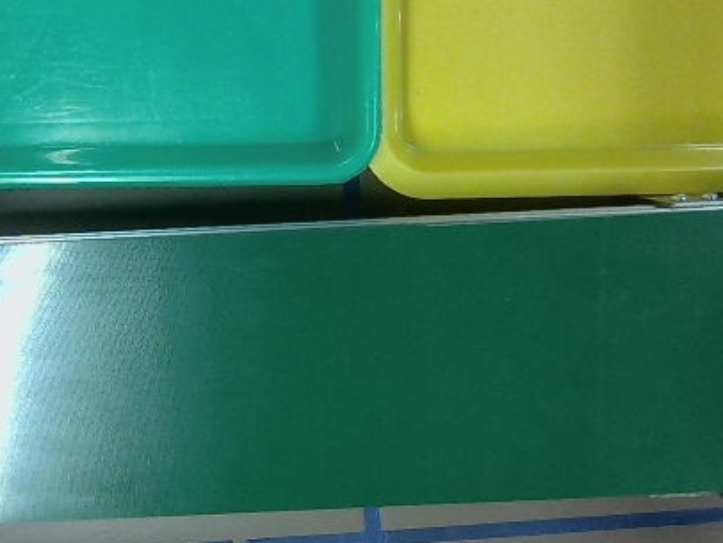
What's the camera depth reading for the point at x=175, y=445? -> About 16.7 in
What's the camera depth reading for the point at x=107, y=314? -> About 16.2 in
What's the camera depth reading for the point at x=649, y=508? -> About 20.3 in
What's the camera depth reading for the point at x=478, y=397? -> About 16.7 in
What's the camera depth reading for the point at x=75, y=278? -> About 16.0 in
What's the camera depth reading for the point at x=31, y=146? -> About 17.9 in
